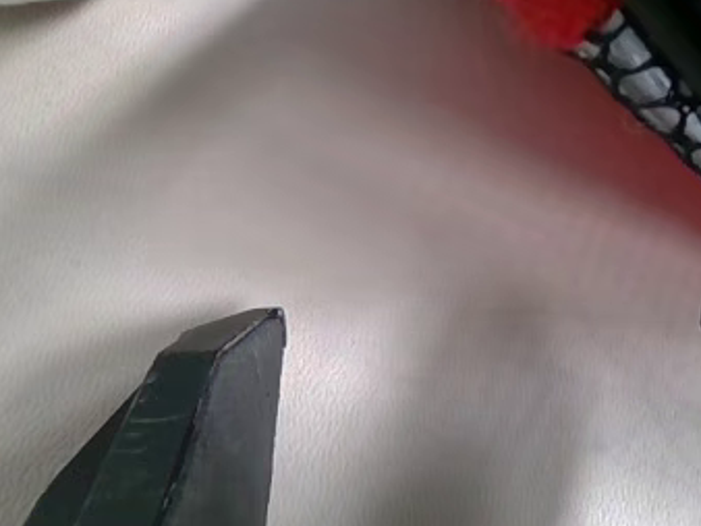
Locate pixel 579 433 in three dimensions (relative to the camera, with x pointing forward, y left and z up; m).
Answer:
(0.118, -0.034, -0.025)

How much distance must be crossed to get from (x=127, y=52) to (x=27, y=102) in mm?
18

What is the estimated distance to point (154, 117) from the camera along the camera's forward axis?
13.2 centimetres

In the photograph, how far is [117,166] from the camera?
126 millimetres

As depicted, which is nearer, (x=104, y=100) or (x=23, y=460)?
(x=23, y=460)

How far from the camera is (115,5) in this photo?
0.14 meters

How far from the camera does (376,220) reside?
13.0cm

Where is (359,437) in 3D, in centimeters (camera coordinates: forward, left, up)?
(11.1, -0.1, -2.4)

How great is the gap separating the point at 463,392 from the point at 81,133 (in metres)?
0.07

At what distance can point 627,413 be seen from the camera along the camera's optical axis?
0.398 feet

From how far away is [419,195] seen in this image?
0.440ft

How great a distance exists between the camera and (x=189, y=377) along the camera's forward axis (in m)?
0.08

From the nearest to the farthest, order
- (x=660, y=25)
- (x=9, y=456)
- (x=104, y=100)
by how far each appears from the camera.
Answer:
(x=660, y=25)
(x=9, y=456)
(x=104, y=100)

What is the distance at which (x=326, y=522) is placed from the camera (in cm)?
10.4

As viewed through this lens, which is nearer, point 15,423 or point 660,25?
point 660,25

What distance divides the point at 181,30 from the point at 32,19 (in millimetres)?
24

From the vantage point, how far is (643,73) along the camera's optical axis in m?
0.07

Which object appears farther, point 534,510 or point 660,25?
point 534,510

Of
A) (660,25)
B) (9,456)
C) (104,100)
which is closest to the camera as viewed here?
(660,25)

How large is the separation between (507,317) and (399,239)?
0.02m

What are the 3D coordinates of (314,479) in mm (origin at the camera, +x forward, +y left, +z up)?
(107, 5, -28)
